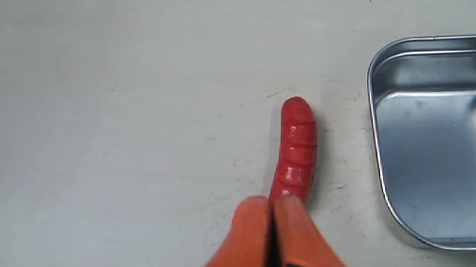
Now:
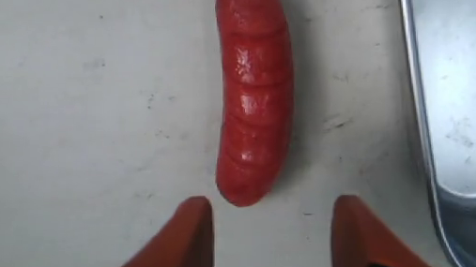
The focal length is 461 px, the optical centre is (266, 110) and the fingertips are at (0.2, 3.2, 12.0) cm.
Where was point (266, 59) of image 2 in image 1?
[305, 133]
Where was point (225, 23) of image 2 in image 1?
[286, 116]
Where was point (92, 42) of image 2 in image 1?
[210, 128]
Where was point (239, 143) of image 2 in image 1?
[286, 172]
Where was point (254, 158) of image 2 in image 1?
[293, 180]
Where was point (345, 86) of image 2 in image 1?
[344, 167]
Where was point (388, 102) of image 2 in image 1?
[367, 179]
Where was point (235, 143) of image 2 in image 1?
[283, 173]
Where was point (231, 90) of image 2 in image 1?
[284, 147]
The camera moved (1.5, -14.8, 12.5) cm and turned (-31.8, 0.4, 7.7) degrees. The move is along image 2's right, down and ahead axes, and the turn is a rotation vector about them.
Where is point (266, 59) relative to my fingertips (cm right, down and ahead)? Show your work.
In image 1: (305, 133)
Lens distortion: small
Corrected for the turn = (305, 133) rotated by (31.8, -0.4, -7.7) degrees = (291, -151)
Parallax in y = -151 - 59 = -210 px
Pixels from centre = -151 - 110 = -261 px
Depth = (focal length * move down - pixels from centre * move ahead) / parallax = (461 * (-14.8) - (-261) * 12.5) / (-210) = (-6822.8 - (-3262.5)) / (-210) = -3560.3 / (-210) = 17.0 cm
Right of the camera = (x - centre x) * depth / focal length = (266 - 266) * 17.0 / 461 = 0.0 cm
Down from the camera = (y - centre y) * depth / focal length = (59 - 110) * 17.0 / 461 = -1.9 cm
Offset = (right, down, depth) - fingertips = (0.0, -1.9, 17.0) - (0.2, 3.2, 12.0) = (-0.2, -5.1, 5.0) cm
If I closed now, would that point be between the fingertips? no
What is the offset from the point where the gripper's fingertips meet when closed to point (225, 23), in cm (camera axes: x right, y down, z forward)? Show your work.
In image 1: (286, 116)
Lens distortion: small
Corrected for the turn = (286, 116) rotated by (31.8, -0.4, -7.7) degrees = (267, -170)
Parallax in y = -170 - 23 = -193 px
Pixels from centre = -170 - 110 = -280 px
Depth = (focal length * move down - pixels from centre * move ahead) / parallax = (461 * (-14.8) - (-280) * 12.5) / (-193) = (-6822.8 - (-3500)) / (-193) = -3322.8 / (-193) = 17.2 cm
Right of the camera = (x - centre x) * depth / focal length = (225 - 266) * 17.2 / 461 = -1.5 cm
Down from the camera = (y - centre y) * depth / focal length = (23 - 110) * 17.2 / 461 = -3.2 cm
Offset = (right, down, depth) - fingertips = (-1.5, -3.2, 17.2) - (0.2, 3.2, 12.0) = (-1.7, -6.4, 5.2) cm
If I closed now, would that point be between the fingertips? no
